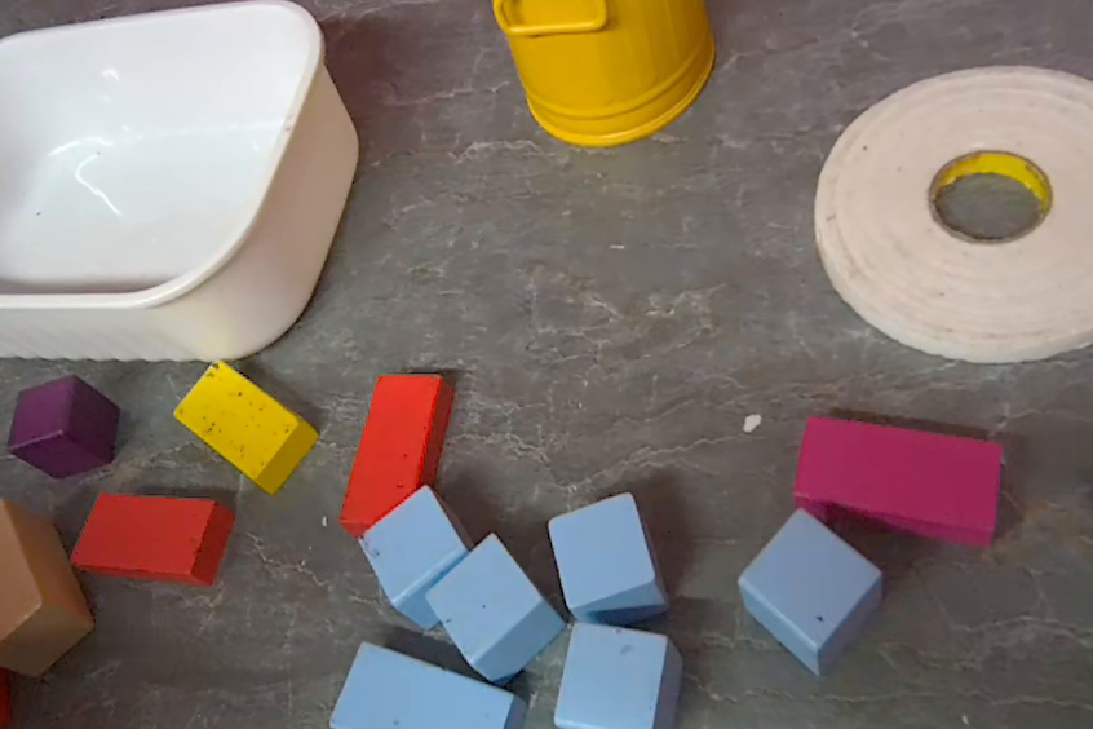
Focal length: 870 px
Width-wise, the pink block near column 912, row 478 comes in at 3.1 cm.
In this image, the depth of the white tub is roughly 48.1 cm.
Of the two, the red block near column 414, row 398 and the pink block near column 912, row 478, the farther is the red block.
